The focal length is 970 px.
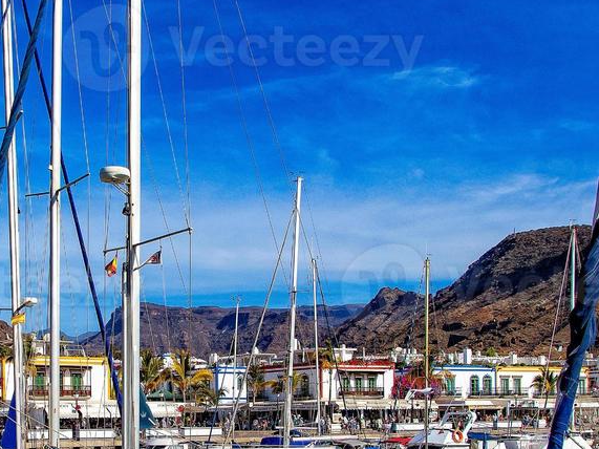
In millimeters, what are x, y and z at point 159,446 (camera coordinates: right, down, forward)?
(-6517, 10385, 44059)

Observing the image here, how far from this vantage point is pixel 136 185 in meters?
17.8

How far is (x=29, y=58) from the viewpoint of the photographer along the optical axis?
16836mm

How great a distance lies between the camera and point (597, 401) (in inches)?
3132

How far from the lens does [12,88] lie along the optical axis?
83.7 feet

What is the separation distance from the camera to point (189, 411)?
7472 cm

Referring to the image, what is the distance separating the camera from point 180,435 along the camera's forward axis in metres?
48.7

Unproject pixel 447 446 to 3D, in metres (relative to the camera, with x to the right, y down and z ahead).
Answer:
(6.69, 10.17, 44.46)

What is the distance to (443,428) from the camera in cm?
5301

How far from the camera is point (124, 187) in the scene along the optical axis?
17687mm

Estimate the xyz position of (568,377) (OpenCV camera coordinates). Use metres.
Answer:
(2.09, 1.22, 7.82)

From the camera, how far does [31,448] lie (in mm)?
28494
